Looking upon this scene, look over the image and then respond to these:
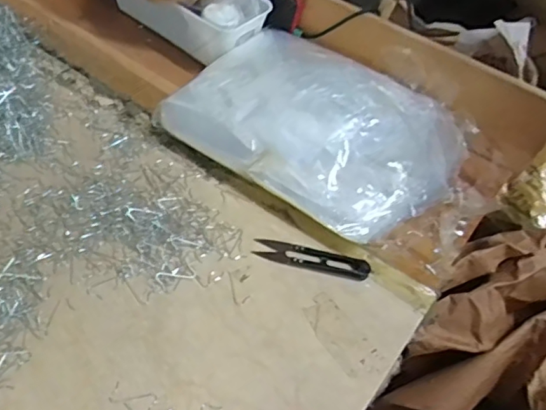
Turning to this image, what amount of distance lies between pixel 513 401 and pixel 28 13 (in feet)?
2.33

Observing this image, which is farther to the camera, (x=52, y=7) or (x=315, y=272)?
(x=52, y=7)

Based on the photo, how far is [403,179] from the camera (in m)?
0.50

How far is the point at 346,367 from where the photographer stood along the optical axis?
424 millimetres

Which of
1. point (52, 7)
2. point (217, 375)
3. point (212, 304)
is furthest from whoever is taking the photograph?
point (52, 7)

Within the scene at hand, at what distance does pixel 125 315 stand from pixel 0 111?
0.24 metres

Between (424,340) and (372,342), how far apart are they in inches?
4.31

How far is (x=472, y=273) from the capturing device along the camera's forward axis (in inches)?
21.79

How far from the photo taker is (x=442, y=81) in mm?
589

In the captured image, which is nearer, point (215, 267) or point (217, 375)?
point (217, 375)

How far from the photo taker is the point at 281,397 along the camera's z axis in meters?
0.39

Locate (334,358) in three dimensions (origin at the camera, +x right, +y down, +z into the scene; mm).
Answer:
(46, 126, 425)

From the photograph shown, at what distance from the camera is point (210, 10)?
0.59 m

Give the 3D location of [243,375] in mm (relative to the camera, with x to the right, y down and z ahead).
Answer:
(-25, 135, 397)

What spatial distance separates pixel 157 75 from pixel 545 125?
400mm

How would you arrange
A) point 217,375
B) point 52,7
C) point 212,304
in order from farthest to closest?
1. point 52,7
2. point 212,304
3. point 217,375

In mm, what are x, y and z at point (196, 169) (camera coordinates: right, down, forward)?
(-82, -35, 526)

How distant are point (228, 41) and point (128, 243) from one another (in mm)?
275

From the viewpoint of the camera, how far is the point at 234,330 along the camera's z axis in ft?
1.38

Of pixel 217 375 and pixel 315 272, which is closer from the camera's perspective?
pixel 217 375

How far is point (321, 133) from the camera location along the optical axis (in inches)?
19.97

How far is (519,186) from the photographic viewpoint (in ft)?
2.20

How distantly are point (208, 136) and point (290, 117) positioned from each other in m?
0.08
